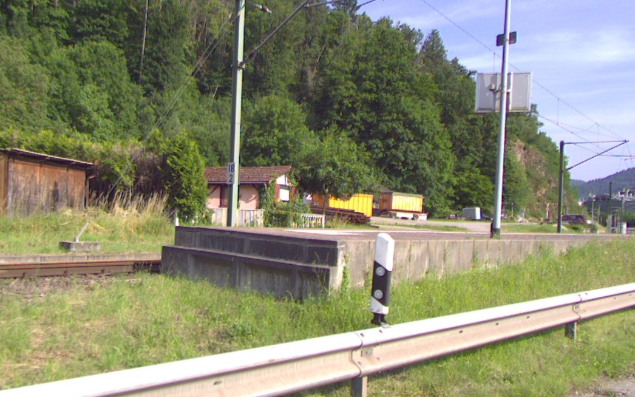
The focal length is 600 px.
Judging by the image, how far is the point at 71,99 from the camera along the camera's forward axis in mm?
70578

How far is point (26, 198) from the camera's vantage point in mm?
20638

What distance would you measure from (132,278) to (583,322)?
19.1 ft

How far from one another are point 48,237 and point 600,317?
12125mm

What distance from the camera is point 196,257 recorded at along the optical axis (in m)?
8.30

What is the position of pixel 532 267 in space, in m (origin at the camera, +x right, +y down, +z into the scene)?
(3.42, 1.09, 10.40)

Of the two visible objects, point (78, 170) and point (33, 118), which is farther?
point (33, 118)

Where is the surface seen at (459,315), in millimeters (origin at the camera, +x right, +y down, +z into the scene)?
(1578, 1284, 7136)

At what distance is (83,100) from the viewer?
228 ft

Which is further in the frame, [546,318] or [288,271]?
[288,271]

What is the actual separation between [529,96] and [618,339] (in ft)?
16.6

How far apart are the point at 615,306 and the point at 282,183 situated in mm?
23729

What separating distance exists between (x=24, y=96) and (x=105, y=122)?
39.5ft

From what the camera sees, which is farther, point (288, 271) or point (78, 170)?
point (78, 170)

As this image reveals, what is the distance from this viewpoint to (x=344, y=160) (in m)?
32.0

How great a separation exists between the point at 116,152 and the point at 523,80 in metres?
17.0

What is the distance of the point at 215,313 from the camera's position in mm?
6427

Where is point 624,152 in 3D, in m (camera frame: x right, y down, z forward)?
(21.85, -3.14, 47.96)

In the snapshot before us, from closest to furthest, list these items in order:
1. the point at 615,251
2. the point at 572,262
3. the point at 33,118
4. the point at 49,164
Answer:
the point at 572,262 → the point at 615,251 → the point at 49,164 → the point at 33,118

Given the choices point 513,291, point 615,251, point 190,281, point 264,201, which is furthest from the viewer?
point 264,201

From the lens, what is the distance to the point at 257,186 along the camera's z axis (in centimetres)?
2981

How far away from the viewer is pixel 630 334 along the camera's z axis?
7909 millimetres

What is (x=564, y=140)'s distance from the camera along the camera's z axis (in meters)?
49.8
